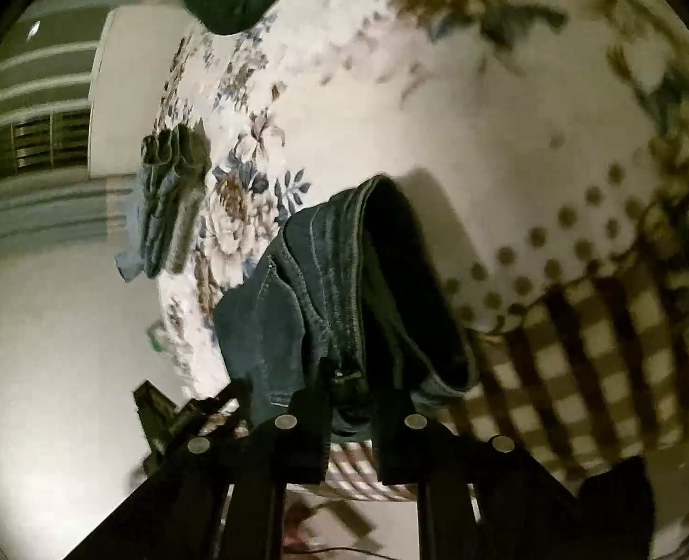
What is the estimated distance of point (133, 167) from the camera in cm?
159.0

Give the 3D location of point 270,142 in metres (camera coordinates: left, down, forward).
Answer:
(0.090, -0.168, 0.311)

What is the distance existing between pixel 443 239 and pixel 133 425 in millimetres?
2353

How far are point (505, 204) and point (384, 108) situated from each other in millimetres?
122

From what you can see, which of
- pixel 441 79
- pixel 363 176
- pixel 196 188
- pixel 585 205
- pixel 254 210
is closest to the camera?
pixel 585 205

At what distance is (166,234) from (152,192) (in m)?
0.110

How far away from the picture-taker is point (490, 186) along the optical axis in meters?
0.149

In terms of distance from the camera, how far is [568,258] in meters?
0.120

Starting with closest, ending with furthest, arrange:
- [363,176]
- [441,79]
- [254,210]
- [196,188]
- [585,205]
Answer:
[585,205], [441,79], [363,176], [254,210], [196,188]

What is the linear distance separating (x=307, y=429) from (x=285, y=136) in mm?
301

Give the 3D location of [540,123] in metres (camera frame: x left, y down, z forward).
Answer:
(-0.113, -0.093, 0.118)

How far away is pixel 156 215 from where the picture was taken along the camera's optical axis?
496mm

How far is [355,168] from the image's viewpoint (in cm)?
22.3

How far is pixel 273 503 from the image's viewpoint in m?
0.047

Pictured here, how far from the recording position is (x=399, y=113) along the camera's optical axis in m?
0.187

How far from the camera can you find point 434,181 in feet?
0.578

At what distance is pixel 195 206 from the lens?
1.742 feet

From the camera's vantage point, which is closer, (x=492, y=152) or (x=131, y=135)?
(x=492, y=152)

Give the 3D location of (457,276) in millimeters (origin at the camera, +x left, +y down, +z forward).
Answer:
(-71, -3, 171)

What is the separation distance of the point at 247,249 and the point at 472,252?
29.0cm

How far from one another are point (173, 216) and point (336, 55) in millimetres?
484

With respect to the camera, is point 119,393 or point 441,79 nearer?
point 441,79

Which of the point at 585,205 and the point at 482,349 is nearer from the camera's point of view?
the point at 585,205
